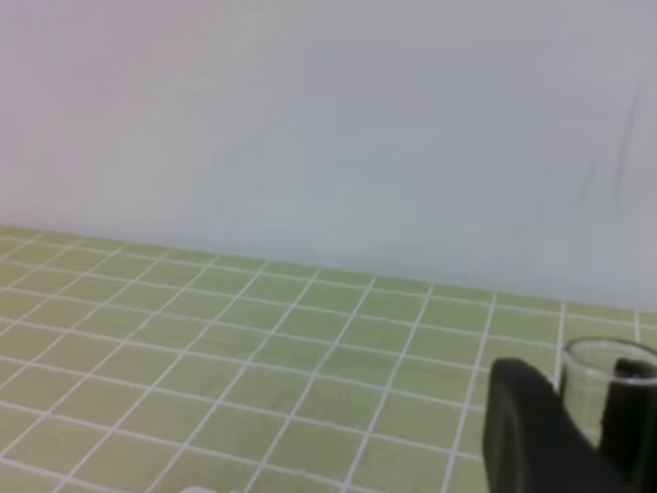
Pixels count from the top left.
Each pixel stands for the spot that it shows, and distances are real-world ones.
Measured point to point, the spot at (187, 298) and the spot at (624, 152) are 0.335 m apart.
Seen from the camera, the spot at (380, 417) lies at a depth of 0.387 m.
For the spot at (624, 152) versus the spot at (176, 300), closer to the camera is the spot at (624, 152).
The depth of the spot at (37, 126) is 0.615 m.
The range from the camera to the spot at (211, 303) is 0.517 m.
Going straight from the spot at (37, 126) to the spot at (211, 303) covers 0.252 m.
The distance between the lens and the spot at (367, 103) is 0.497 m.
